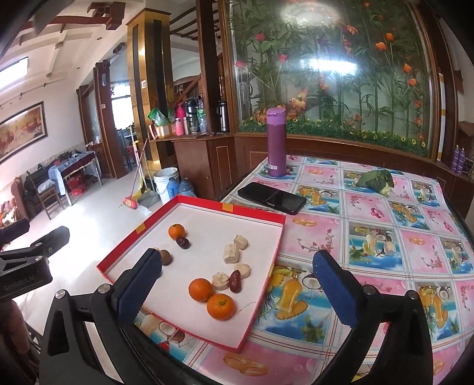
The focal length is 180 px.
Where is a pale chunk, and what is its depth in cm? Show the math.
Location: (231, 251)
Opposite edges: (231, 243), (231, 263)
Size in pixels = 263 - 243 = 20 px
Real size ~ 3.1 cm
Distance from the camera = focal length * real size / size in pixels = 180 * 3.1 / 20 = 27.9 cm
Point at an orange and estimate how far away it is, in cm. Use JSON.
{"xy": [221, 308], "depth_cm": 18.4}
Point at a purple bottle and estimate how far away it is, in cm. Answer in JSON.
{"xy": [275, 115], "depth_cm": 48.5}
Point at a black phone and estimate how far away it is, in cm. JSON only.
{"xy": [278, 199], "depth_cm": 43.0}
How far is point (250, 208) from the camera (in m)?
0.363
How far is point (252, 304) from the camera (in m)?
0.213
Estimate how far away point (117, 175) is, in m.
3.069
